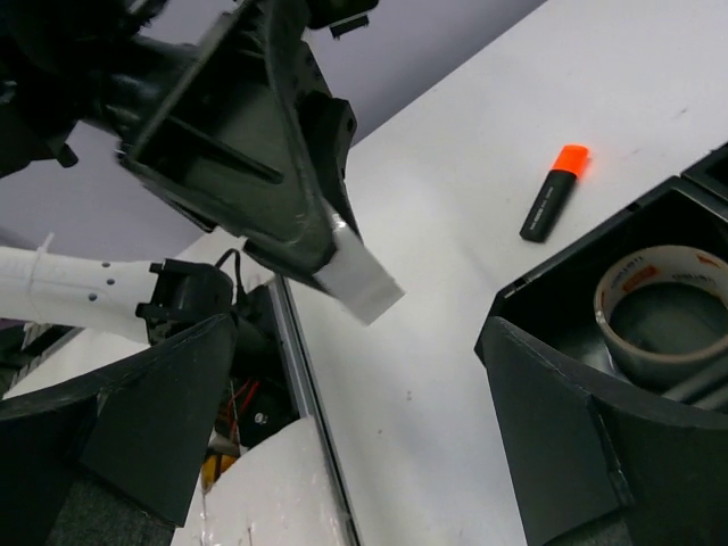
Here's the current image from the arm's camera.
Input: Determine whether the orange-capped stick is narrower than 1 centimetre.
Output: Nope.
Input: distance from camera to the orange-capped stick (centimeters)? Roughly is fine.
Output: 42
